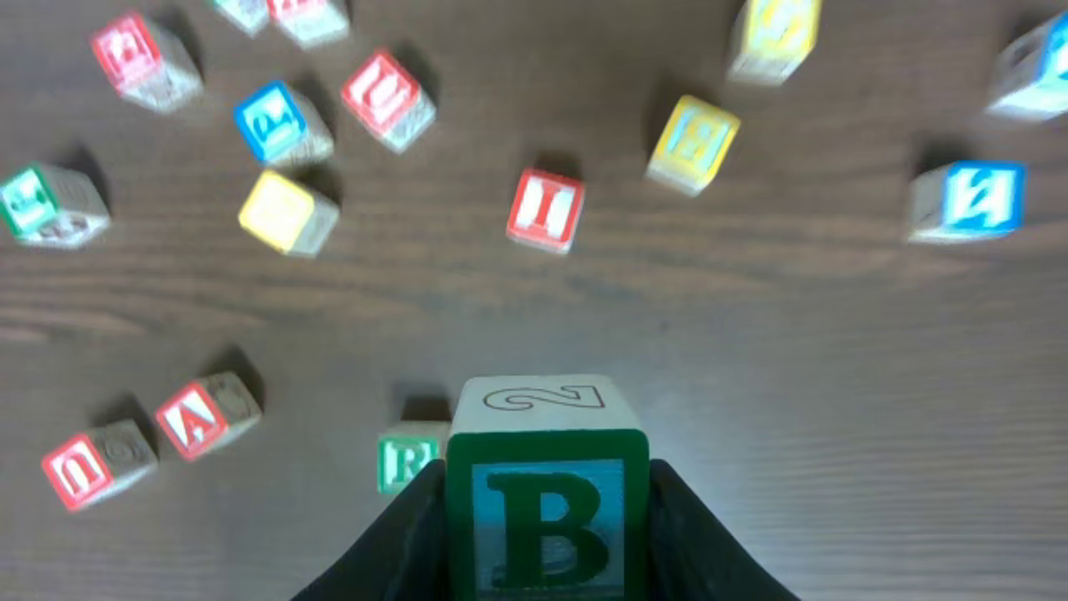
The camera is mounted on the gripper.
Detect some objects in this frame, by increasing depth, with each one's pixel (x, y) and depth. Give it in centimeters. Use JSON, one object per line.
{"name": "yellow letter block", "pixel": [771, 39], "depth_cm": 24.3}
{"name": "yellow letter block", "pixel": [696, 139], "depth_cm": 24.6}
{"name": "red letter block", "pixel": [546, 211], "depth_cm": 25.4}
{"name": "red letter block", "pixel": [382, 94], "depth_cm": 26.0}
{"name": "yellow letter block", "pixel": [281, 212], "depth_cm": 26.5}
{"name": "red letter block", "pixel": [207, 414], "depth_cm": 27.0}
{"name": "red letter block", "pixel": [149, 67], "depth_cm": 27.0}
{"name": "red letter block", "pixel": [94, 466], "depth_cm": 27.5}

